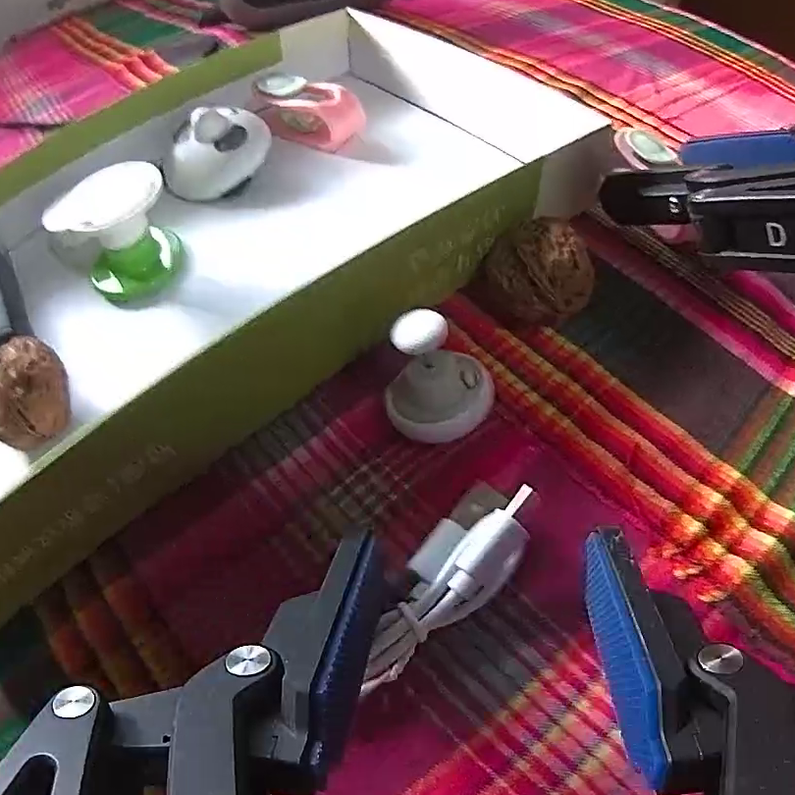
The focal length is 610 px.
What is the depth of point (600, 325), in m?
0.175
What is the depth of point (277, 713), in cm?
7.1
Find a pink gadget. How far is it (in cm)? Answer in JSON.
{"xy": [317, 114], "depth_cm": 20.1}
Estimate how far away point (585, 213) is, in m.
0.206
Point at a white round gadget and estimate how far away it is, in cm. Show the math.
Pixel: (443, 393)
Endpoints: (389, 335), (467, 432)
Size in the image = sqrt((467 - 389)^2 + (432 - 335)^2) = 124 px
Physical size ≈ 2.8 cm
Depth = focal length * physical size / size in the image = 610 * 2.8 / 124 = 13.8 cm
